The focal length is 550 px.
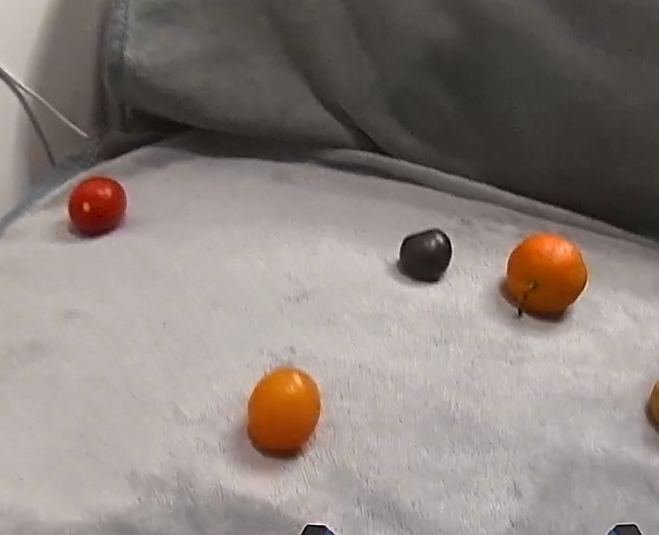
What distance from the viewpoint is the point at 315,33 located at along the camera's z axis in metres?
0.31

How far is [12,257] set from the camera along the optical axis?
25.4cm

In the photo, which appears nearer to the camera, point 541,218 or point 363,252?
point 363,252

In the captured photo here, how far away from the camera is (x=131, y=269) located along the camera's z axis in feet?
0.81

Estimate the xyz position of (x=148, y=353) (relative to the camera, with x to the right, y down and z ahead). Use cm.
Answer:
(-7.1, 3.0, 20.4)

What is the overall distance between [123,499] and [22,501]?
0.04m

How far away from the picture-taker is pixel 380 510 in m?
0.15

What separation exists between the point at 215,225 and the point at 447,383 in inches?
5.77

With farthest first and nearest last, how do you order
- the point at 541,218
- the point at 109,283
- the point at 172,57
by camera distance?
1. the point at 541,218
2. the point at 172,57
3. the point at 109,283

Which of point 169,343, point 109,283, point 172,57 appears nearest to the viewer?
point 169,343

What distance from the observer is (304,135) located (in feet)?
1.11

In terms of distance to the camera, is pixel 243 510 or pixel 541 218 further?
pixel 541 218

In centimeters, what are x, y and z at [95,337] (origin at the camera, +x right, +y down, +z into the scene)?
(-9.7, 2.3, 21.0)

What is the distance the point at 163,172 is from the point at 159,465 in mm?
205

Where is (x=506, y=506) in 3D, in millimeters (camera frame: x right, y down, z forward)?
(55, 76, 155)

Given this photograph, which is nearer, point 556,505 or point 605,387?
point 556,505

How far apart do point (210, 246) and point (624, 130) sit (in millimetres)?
235

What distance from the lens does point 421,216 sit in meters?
0.30

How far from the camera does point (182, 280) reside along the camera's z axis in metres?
0.24

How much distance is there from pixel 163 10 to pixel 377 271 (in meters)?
0.20

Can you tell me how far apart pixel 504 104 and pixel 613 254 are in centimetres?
10.9

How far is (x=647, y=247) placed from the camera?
305 millimetres

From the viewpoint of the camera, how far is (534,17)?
0.865ft
